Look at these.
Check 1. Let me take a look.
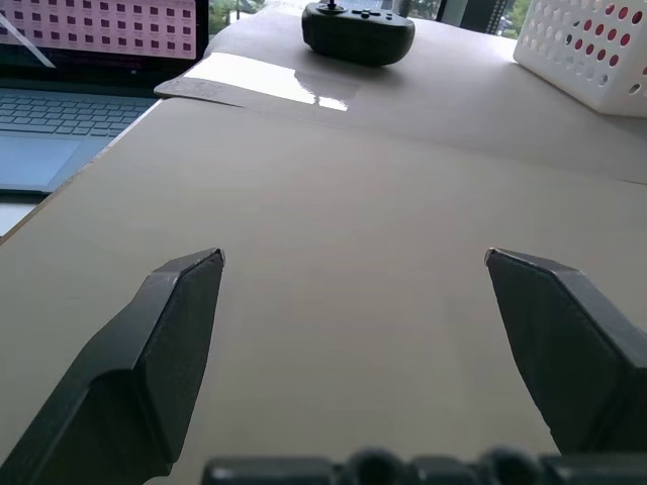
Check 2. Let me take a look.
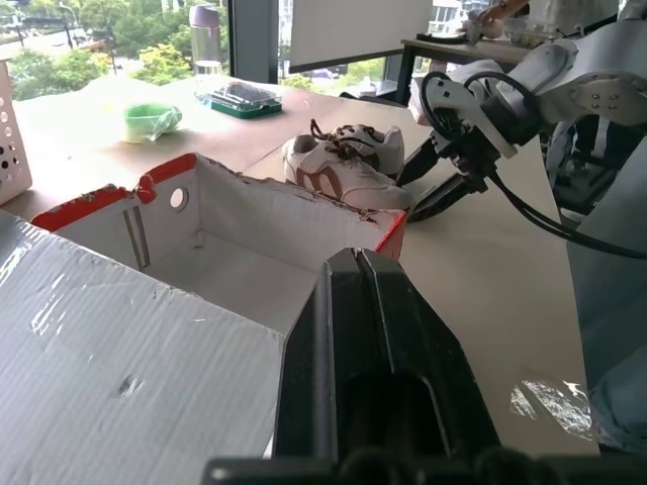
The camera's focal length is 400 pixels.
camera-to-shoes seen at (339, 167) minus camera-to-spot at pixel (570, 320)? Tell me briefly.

by 8.9 centimeters

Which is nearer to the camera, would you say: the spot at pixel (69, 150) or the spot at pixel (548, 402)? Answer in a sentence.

It looks like the spot at pixel (548, 402) is nearer.

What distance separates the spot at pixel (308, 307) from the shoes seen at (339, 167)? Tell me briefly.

Straight line: 34.3 centimeters.

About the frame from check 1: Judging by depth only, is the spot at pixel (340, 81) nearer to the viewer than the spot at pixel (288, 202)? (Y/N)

N

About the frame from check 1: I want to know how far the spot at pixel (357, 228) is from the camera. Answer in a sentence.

It's roughly 16.7 centimeters from the lens.

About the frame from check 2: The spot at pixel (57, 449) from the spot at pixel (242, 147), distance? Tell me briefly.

~49.7 centimeters

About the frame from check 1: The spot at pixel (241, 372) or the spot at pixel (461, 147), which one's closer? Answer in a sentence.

The spot at pixel (241, 372) is closest.

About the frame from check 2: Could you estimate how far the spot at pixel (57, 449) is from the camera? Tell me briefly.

11.3 centimeters from the camera.

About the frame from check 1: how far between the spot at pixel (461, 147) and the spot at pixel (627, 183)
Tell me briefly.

10.3 centimeters or so.

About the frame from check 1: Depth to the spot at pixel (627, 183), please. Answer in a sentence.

That's 23.9 centimeters.

